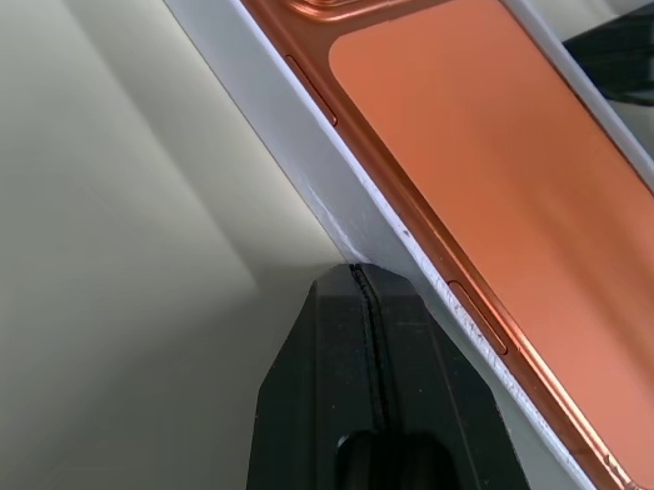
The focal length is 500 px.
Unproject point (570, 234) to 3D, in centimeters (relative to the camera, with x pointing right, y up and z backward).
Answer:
(5.6, 0.2, -11.5)

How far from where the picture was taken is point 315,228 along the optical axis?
0.108 meters

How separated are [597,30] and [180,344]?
17.3 cm

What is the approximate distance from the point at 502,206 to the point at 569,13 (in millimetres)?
155

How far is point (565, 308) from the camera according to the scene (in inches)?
4.07

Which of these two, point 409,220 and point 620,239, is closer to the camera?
point 409,220

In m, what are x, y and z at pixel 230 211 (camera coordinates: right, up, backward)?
(-0.020, 0.007, -0.100)

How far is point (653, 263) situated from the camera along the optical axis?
0.125m

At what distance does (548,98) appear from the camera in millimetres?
134

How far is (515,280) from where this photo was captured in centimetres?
9.9

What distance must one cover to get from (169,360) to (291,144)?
0.163ft

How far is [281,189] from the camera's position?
10.9cm

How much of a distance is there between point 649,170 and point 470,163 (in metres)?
0.069

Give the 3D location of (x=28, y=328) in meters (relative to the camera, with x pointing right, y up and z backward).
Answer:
(-0.048, -0.013, -0.077)

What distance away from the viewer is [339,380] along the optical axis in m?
0.062

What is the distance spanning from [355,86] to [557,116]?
0.065 meters

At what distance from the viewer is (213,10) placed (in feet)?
0.335

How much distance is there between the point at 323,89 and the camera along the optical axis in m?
0.097

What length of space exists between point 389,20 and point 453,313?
68mm
